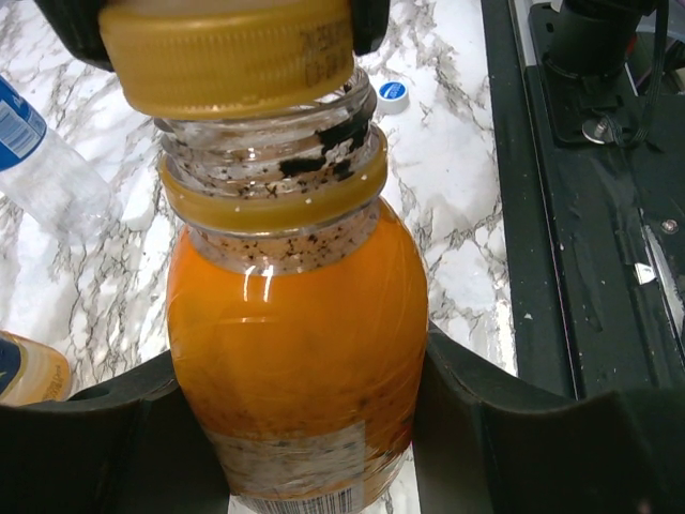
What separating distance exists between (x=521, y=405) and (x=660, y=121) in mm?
392

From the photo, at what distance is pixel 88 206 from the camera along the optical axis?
35.8 centimetres

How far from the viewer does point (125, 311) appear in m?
0.34

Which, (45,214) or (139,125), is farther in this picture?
(139,125)

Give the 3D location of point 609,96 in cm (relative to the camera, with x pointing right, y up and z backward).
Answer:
(23.0, 14.4, -36.1)

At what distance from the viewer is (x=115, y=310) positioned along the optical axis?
337 millimetres

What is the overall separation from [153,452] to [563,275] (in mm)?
299

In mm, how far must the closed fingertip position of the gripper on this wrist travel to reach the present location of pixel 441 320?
164

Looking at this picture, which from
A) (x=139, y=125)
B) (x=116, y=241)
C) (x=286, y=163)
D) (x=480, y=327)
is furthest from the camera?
(x=139, y=125)

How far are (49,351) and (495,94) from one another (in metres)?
0.43

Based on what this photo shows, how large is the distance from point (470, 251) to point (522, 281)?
0.142ft

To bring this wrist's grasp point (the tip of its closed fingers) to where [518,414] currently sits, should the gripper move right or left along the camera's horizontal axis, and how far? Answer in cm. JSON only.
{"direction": "right", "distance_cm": 2.6}

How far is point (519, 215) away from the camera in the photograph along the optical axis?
334 millimetres

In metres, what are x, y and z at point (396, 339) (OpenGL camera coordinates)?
(0.010, -0.015, -0.082)

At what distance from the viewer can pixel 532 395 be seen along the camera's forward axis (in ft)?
0.24

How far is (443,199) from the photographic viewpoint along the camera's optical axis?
0.34m

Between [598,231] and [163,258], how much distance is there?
34.7 cm

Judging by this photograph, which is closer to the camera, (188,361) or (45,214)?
(188,361)

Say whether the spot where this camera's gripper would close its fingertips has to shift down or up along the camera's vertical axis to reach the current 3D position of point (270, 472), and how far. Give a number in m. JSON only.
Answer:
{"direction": "down", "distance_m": 0.028}

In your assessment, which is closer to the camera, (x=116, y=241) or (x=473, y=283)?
(x=473, y=283)

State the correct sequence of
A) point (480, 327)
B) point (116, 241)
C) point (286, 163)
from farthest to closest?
point (116, 241), point (480, 327), point (286, 163)

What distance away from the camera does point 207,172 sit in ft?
0.20

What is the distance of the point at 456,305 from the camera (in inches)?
11.70

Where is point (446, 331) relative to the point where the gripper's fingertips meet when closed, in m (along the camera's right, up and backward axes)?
(0.076, -0.029, -0.140)

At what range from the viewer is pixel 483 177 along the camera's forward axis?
34.9 centimetres

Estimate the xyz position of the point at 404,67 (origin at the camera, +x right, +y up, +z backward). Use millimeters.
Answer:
(60, 200, -431)

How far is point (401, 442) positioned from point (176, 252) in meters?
0.07
